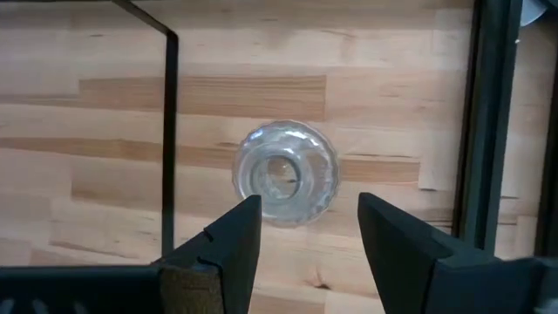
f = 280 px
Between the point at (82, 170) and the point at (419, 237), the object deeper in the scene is the point at (82, 170).
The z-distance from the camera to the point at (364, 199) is 4 inches.
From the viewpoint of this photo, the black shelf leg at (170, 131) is 10 inches away.
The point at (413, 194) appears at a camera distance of 8 inches.
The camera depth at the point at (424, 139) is 8 inches.
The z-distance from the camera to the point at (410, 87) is 8 inches.
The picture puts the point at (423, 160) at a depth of 8 inches.
